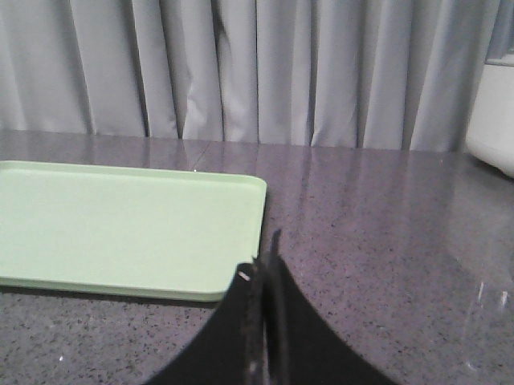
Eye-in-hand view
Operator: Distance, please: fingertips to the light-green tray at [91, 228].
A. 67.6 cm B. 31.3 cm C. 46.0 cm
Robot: B
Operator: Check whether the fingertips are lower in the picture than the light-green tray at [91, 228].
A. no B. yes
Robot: B
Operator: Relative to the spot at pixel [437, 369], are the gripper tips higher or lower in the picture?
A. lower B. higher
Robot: B
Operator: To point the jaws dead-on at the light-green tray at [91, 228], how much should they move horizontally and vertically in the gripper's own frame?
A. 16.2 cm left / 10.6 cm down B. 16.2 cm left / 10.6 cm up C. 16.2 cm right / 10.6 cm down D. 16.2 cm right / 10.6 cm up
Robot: A
